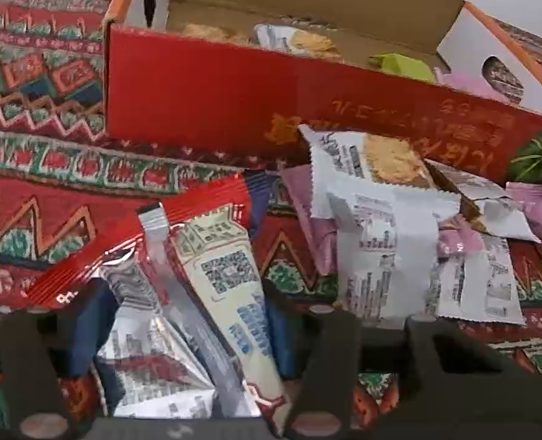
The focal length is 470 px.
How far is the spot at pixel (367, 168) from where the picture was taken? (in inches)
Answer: Roughly 8.8 in.
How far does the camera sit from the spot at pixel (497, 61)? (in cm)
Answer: Roughly 38.2 cm.
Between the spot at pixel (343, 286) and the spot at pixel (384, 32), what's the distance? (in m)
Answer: Roughly 0.350 m.
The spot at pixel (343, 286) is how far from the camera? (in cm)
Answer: Roughly 19.1 cm.
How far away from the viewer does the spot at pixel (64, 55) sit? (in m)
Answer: Roughly 0.294 m.
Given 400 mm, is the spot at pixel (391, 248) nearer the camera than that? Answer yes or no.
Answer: Yes.
